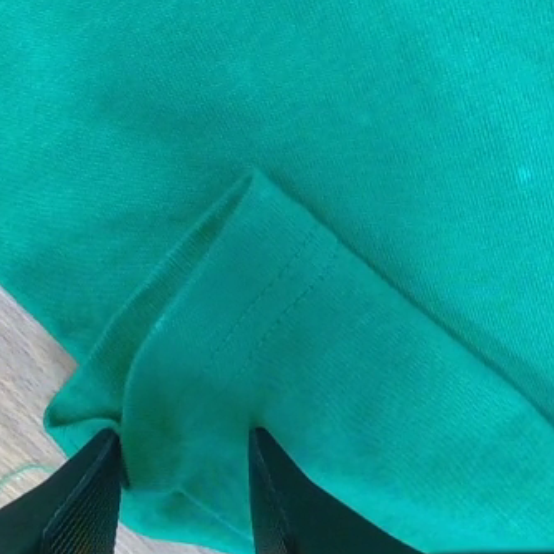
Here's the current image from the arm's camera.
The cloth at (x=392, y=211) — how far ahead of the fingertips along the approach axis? ~27 millimeters
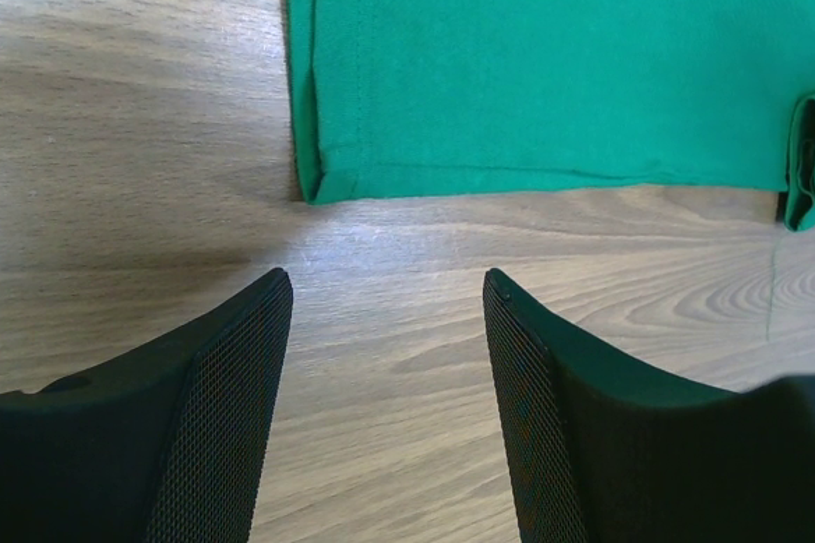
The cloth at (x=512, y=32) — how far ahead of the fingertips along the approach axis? ~94 millimeters
